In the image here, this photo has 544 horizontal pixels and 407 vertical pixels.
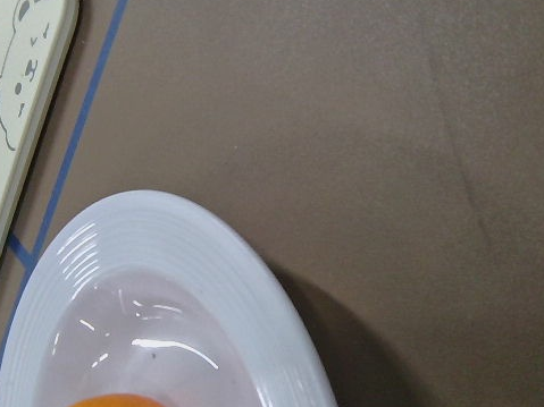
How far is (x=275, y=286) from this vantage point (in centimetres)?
14.8

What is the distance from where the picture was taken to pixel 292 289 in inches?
7.63

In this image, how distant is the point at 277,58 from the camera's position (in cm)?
21.5

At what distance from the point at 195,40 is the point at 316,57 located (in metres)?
0.076

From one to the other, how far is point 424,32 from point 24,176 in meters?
0.275

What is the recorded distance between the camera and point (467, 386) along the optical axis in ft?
0.492

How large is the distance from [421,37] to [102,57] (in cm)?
20.1

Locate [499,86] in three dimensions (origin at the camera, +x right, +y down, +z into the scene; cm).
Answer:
(6.6, -3.4, 15.5)

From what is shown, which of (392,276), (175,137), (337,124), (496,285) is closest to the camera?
(496,285)

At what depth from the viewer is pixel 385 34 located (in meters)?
0.183

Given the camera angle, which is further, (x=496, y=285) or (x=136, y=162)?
(x=136, y=162)

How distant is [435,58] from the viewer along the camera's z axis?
170 millimetres

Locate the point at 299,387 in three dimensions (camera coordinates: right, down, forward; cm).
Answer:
(0.7, 4.8, 13.7)

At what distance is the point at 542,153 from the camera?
146 mm

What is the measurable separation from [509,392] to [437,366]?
0.066 ft

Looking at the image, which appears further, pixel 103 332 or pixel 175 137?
pixel 175 137

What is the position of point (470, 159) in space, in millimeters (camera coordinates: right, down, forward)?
(59, -13, 158)

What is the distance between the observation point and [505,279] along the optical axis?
147 millimetres

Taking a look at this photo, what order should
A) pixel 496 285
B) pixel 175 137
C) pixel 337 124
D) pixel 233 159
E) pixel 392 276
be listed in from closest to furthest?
1. pixel 496 285
2. pixel 392 276
3. pixel 337 124
4. pixel 233 159
5. pixel 175 137

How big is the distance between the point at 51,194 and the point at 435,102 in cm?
24.8

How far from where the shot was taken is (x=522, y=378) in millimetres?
141

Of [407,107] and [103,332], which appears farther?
[103,332]

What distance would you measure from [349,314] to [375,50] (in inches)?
3.62
